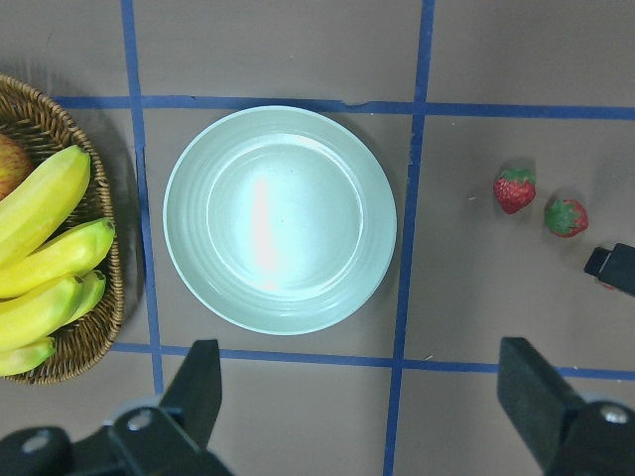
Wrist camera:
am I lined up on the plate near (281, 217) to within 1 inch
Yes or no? No
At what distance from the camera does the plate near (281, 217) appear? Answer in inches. 16.0
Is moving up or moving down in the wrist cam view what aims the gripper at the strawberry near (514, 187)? up
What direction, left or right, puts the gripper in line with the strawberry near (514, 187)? right
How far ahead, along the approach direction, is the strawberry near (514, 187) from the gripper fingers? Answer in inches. 8.7
